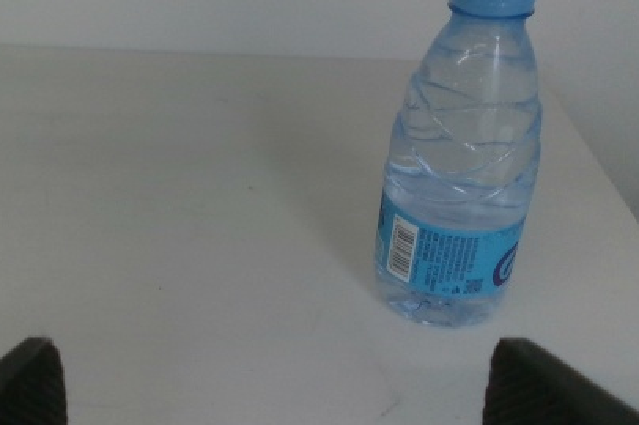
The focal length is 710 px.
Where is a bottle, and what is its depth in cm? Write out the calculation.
Position in the image: (466, 145)
Edge pixels: (392, 129), (539, 155)
Span in pixels = sqrt((539 - 392)**2 + (155 - 129)**2) = 149 px
Real span ~ 6.2 cm
Distance = focal length * real span / span in pixels = 710 * 6.2 / 149 = 29.5 cm
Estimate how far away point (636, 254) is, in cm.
39.9
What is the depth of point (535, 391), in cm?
9.9
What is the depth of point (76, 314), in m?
0.350
